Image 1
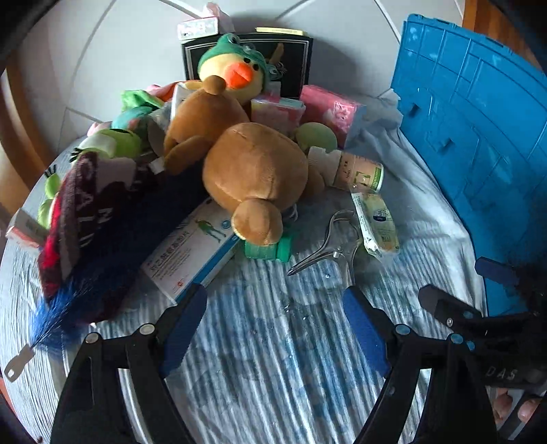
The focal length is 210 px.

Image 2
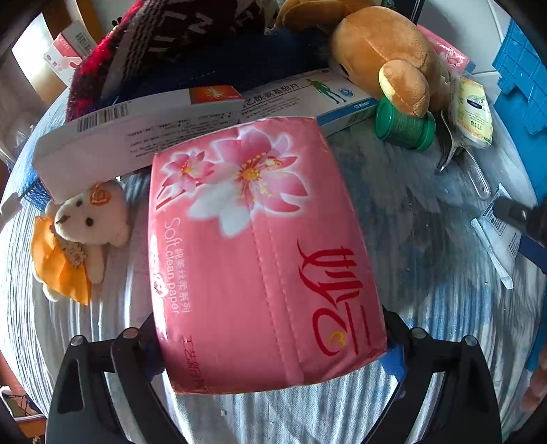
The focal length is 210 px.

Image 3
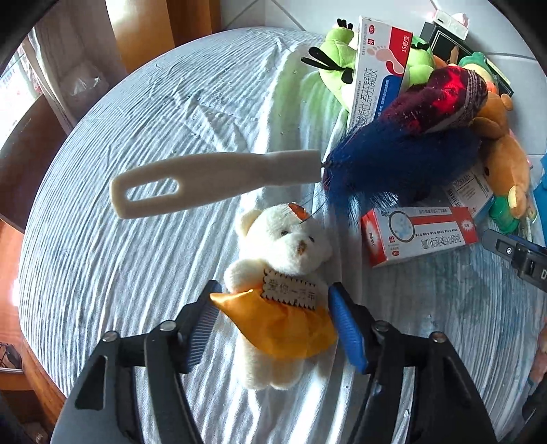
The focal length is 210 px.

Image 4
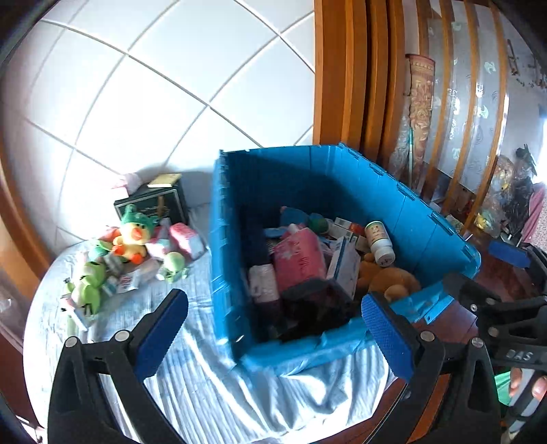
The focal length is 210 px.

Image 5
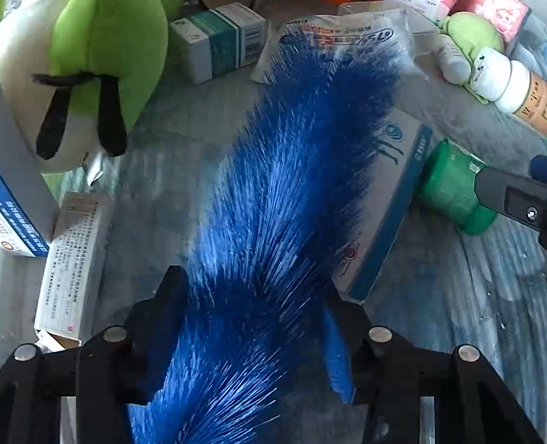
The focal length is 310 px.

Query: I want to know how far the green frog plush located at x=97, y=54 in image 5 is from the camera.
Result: 9.1 centimeters
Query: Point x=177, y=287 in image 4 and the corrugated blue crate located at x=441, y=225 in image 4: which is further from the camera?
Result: point x=177, y=287 in image 4
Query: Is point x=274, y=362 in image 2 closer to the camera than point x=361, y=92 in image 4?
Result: yes
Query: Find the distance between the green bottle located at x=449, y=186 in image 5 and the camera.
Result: 13.1 centimeters
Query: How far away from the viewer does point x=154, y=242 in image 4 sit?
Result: 59.9 centimeters
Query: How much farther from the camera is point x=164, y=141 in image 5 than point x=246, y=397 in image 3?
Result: 6.4 centimeters
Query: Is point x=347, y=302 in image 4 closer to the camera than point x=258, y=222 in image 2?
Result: no
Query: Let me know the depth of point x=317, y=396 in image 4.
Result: 31.7 centimeters
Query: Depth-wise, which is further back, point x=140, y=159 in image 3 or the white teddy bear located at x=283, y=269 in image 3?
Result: point x=140, y=159 in image 3
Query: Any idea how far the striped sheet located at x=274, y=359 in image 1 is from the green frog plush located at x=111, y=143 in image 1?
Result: 31.1 centimeters
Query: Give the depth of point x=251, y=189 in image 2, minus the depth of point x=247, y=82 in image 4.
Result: -55.7 centimeters
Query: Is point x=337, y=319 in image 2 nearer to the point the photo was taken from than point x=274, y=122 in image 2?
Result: yes
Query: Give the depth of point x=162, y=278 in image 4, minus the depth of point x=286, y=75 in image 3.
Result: 29.8 centimeters
